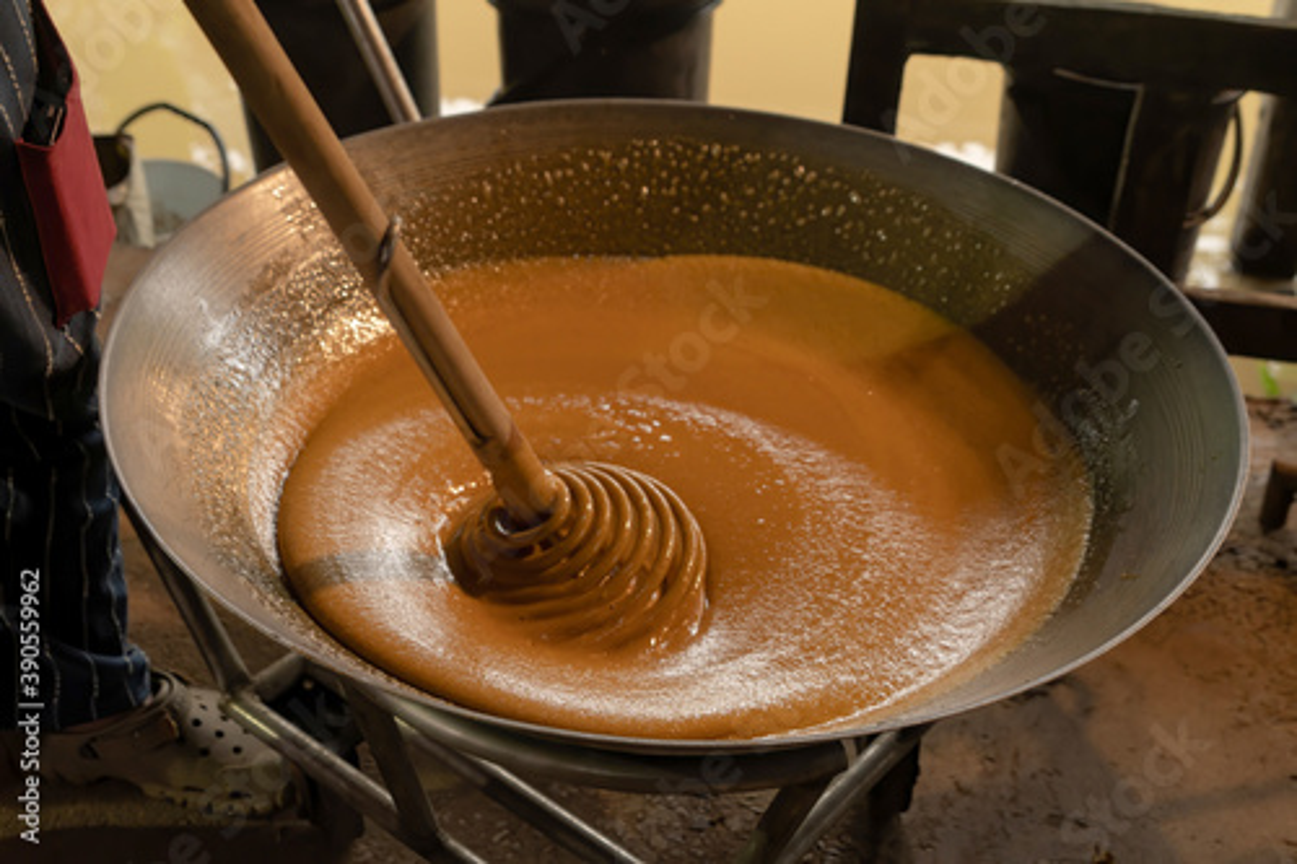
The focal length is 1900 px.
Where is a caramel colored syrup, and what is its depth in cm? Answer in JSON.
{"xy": [761, 468], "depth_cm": 160.9}
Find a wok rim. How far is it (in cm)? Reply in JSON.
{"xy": [613, 738], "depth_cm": 125.1}
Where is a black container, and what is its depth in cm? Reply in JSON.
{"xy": [1121, 154], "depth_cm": 261.0}
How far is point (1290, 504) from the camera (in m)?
2.379
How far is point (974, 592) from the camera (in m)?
1.484
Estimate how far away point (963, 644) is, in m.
1.440
